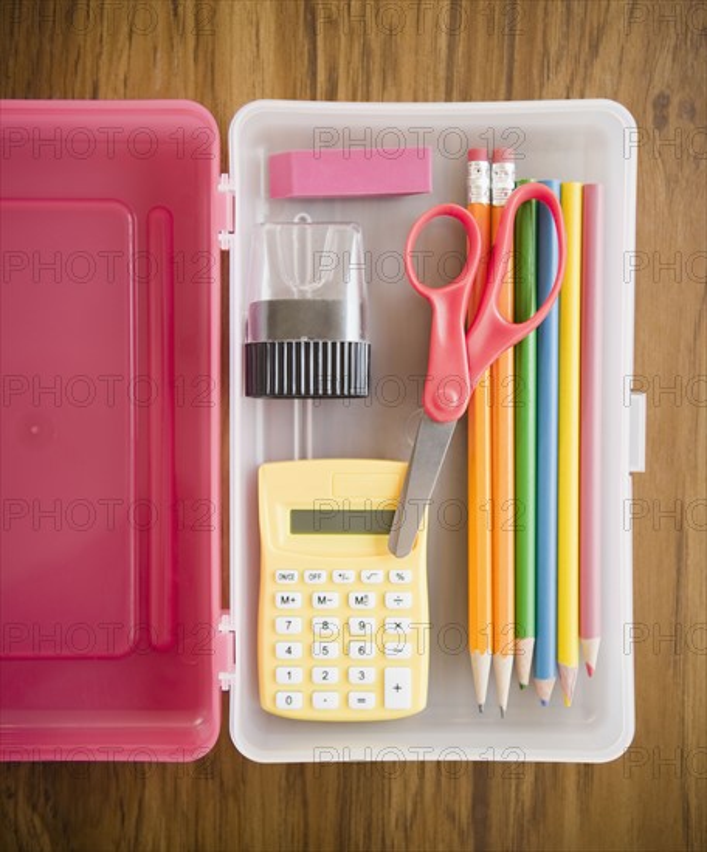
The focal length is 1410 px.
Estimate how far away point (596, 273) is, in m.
0.471
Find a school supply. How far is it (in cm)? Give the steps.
Position in the image: (481, 446)
Edges: (481, 149), (481, 707)
Span in the image = 707 - 149 = 558 px
True span ≈ 18.7 cm
Depth = focal length * true span / span in the image = 1410 * 18.7 / 558 = 47.3 cm
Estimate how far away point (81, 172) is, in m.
0.489
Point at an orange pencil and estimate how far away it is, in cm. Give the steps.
Position in the image: (501, 451)
Edges: (501, 149), (501, 711)
Span in the image = 711 - 149 = 562 px
True span ≈ 18.8 cm
Depth = focal length * true span / span in the image = 1410 * 18.8 / 562 = 47.2 cm
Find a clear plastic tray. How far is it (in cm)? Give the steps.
Position in the image: (397, 417)
Edges: (420, 106), (444, 756)
Span in the image = sqrt((444 - 420)^2 + (756 - 106)^2) = 650 px
True span ≈ 22.3 cm
Depth = focal length * true span / span in the image = 1410 * 22.3 / 650 = 48.4 cm
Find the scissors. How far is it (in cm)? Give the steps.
Position in the image: (462, 344)
Edges: (394, 552), (515, 189)
Span in the image = sqrt((515 - 394)^2 + (552 - 189)^2) = 383 px
True span ≈ 12.5 cm
Depth = focal length * true span / span in the image = 1410 * 12.5 / 383 = 46.0 cm
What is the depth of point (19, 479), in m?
0.494
